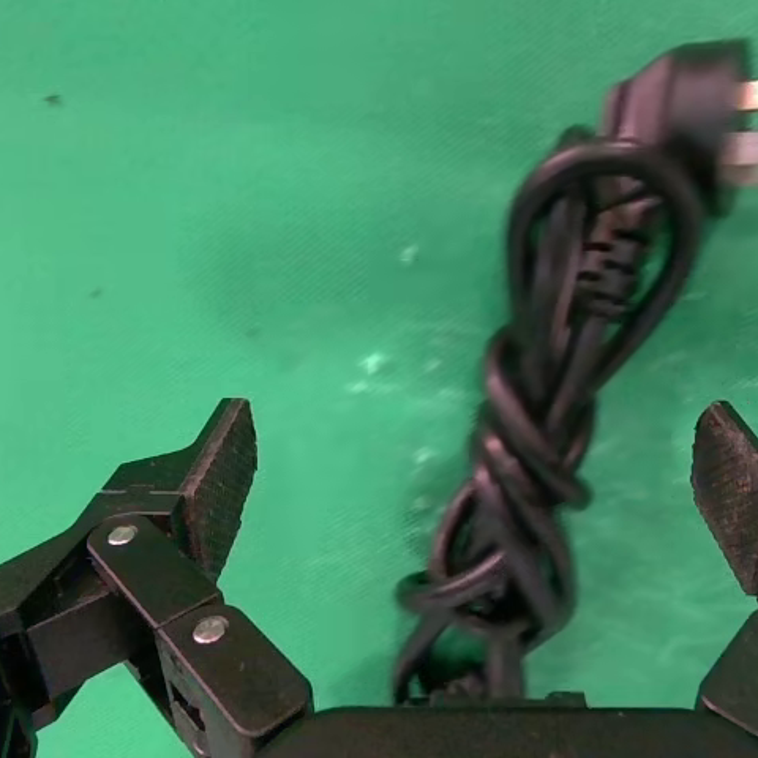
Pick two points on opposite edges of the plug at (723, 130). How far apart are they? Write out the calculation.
Actual span ≈ 3.1 cm
Edges: (703, 201), (748, 47)
Apparent span = √((748 - 703)² + (201 - 47)²) = 160 px
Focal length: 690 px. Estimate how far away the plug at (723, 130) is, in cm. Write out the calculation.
Distance = focal length × actual span / apparent span = 690 × 3.1 / 160 = 13.4 cm
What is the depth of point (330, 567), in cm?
21.2
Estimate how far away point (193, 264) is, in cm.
19.4
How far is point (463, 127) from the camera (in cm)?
17.4
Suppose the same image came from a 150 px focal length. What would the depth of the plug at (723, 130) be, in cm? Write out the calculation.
Distance = focal length × actual span / apparent span = 150 × 3.1 / 160 = 2.9 cm
